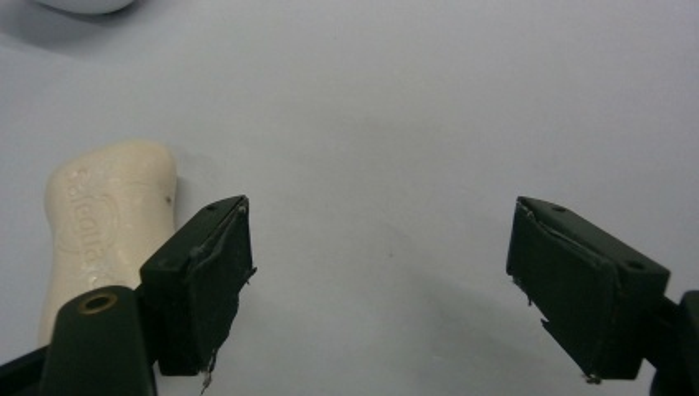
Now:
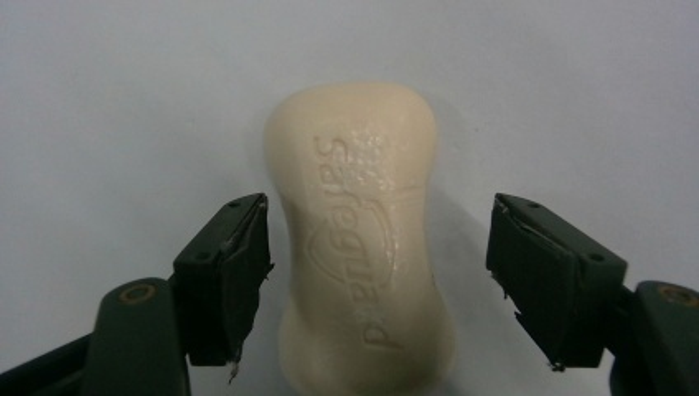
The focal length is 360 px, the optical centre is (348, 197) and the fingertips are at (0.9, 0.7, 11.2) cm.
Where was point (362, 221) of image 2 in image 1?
[96, 209]
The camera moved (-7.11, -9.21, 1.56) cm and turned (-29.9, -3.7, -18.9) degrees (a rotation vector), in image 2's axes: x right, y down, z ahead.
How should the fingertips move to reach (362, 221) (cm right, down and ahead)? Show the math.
Match in image 1: (96, 209)
Lens distortion: small
Corrected for the turn = (96, 209) rotated by (29.9, 3.7, 18.9) degrees = (129, -85)
Disparity in y = -85 - 221 = -306 px
Pixels from centre = -85 - 197 = -282 px
Depth = (focal length · move down - pixels from centre · move ahead) / disparity = (360 · (-9.21) - (-282) · 1.56) / (-306) = (-3315.6 - (-439.92)) / (-306) = -2875.68 / (-306) = 9.4 cm
Right of the camera = (x - centre x) · depth / focal length = (362 - 348) · 9.4 / 360 = 0.4 cm
Down from the camera = (y - centre y) · depth / focal length = (221 - 197) · 9.4 / 360 = 0.6 cm
Offset = (right, down, depth) - fingertips = (0.4, 0.6, 9.4) - (0.9, 0.7, 11.2) = (-0.5, -0.1, -1.8) cm
Would closing now pinch that exact spot? yes
